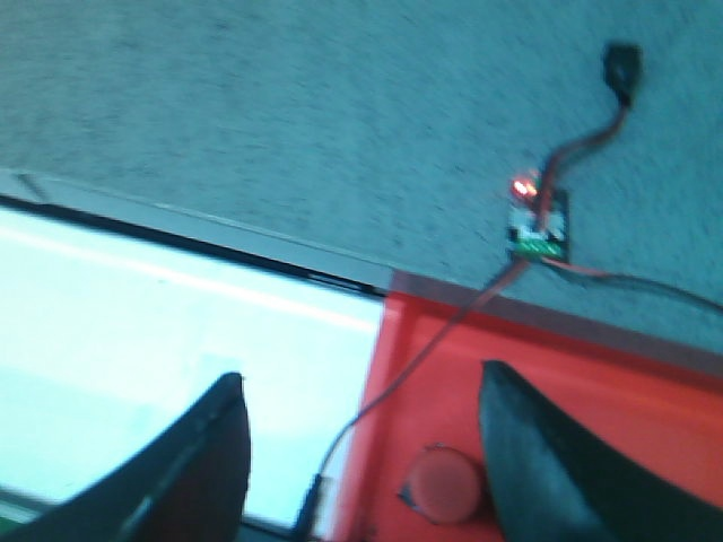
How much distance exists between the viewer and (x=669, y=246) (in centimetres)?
32.8

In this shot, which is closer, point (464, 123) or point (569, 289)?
point (569, 289)

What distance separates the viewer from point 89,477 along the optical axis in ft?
1.20

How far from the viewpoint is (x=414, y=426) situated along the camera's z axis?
378 mm

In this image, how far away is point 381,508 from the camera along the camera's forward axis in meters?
0.36

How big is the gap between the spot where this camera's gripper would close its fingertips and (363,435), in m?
0.24

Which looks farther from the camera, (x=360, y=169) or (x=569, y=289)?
(x=360, y=169)

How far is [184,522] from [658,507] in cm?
6.0

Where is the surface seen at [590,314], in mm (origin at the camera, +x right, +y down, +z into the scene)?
(130, 32, 313)

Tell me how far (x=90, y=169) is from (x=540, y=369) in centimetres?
32.5

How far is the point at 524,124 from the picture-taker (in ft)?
1.18

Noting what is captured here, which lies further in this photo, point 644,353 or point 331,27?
point 331,27

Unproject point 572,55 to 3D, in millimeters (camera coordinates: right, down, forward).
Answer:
(146, -138, 382)

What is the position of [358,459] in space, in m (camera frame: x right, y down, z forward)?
(0.000, 0.123, 0.341)

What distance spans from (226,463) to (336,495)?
0.29 meters

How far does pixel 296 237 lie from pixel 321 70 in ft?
0.40

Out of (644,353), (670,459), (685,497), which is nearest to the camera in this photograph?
(685,497)

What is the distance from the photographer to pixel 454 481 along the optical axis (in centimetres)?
29.4

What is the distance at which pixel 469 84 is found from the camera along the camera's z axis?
0.37m

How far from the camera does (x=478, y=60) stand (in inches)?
14.93

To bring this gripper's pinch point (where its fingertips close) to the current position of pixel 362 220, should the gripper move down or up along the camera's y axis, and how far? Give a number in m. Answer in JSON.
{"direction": "up", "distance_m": 0.054}

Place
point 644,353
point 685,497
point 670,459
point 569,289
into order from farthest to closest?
point 670,459
point 644,353
point 569,289
point 685,497

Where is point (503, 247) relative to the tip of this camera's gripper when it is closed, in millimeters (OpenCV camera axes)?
(83, -38, 212)

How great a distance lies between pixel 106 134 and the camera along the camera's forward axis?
0.35m

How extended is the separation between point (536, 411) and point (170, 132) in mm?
320

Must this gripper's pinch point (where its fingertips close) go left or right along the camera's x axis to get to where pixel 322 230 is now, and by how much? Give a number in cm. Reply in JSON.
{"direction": "left", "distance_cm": 2.4}

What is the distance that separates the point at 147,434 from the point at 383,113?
265 millimetres
